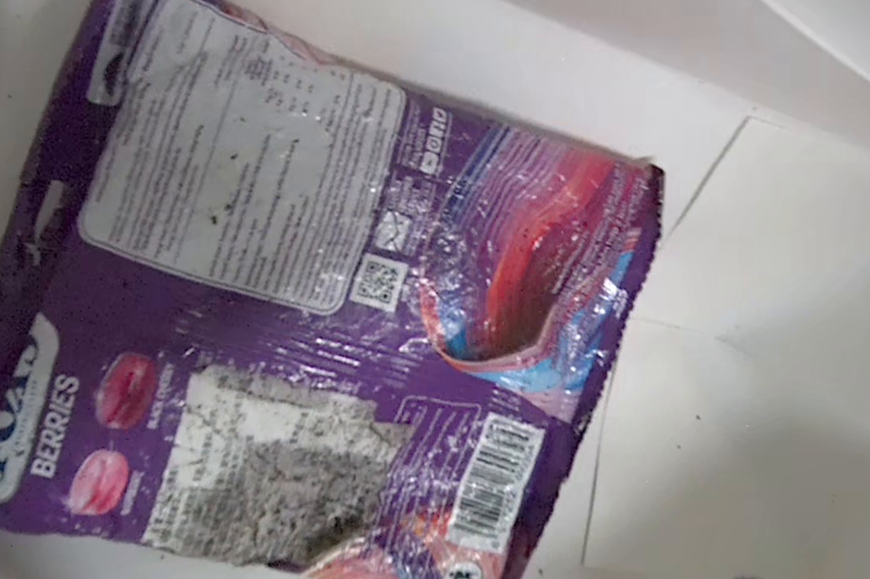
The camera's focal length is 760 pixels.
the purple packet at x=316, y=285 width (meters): 0.167
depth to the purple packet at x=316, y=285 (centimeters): 20.8
